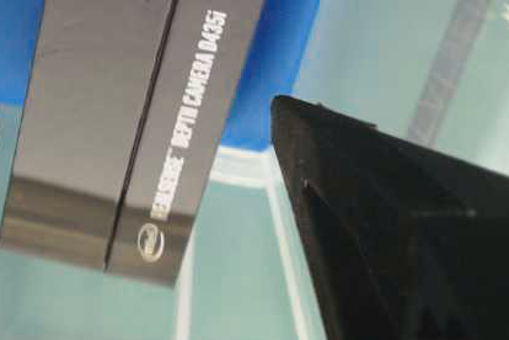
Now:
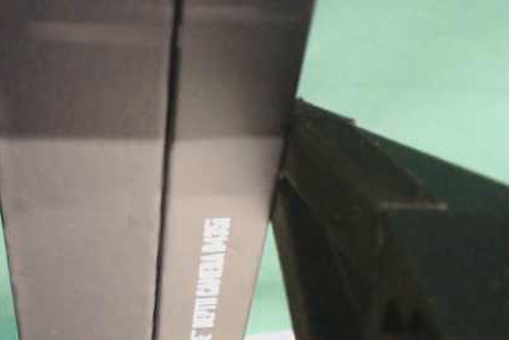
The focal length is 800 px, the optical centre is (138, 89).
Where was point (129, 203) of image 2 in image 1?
out of view
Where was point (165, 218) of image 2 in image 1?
out of view
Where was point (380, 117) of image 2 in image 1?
out of view
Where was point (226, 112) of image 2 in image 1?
out of view
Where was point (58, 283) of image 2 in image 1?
out of view
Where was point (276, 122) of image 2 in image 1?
moved
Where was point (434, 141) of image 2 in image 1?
out of view
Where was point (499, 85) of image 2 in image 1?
out of view
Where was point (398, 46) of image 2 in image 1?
out of view
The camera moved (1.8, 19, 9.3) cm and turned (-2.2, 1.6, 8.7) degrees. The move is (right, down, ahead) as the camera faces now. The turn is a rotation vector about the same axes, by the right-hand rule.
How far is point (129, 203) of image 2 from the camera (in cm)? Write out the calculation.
Same point in image 1: out of view, so can't triangulate
Estimated depth ≈ 14.4 cm
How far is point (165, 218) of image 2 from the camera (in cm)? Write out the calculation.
Same point in image 1: out of view, so can't triangulate
Estimated depth ≈ 14.7 cm
